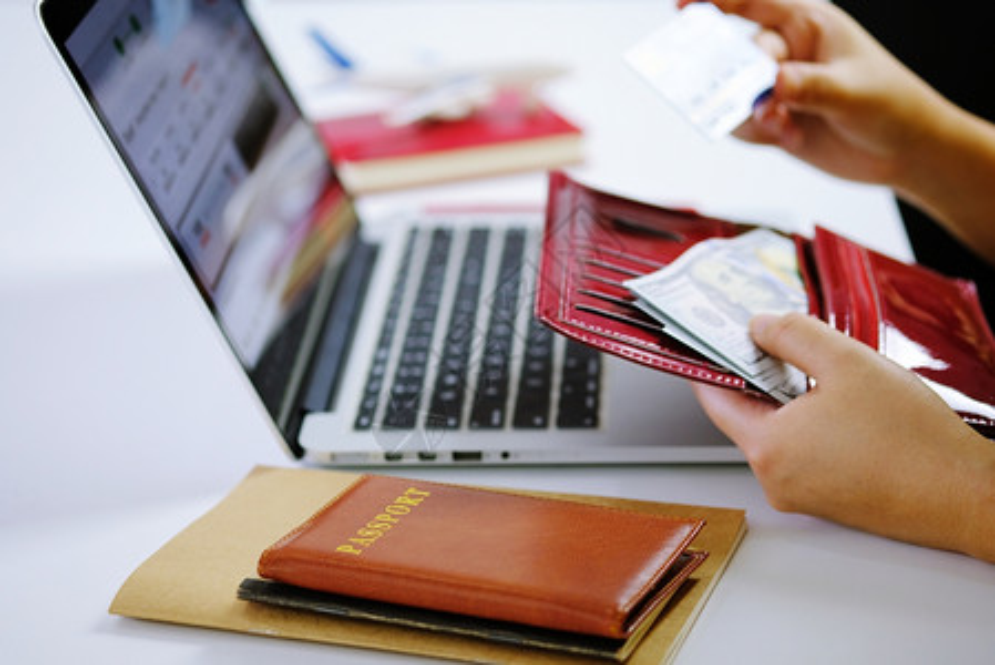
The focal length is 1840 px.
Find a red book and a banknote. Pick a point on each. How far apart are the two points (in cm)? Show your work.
Red book: pixel (450, 145), depth ~ 112.6 cm
Banknote: pixel (730, 302), depth ~ 79.3 cm
Offset in the image plane ~ 16.4 cm
Depth offset = 112.6 - 79.3 = 33.3 cm
Straight-line distance = sqrt(offset in the image plane**2 + depth offset**2) = sqrt(16.4**2 + 33.3**2) = 37.1 cm
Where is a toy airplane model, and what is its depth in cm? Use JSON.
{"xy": [442, 85], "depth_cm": 120.6}
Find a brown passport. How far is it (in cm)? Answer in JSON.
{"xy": [490, 557], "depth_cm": 68.8}
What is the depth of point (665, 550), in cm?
69.0
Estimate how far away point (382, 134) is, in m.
1.152
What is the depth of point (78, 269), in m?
1.028
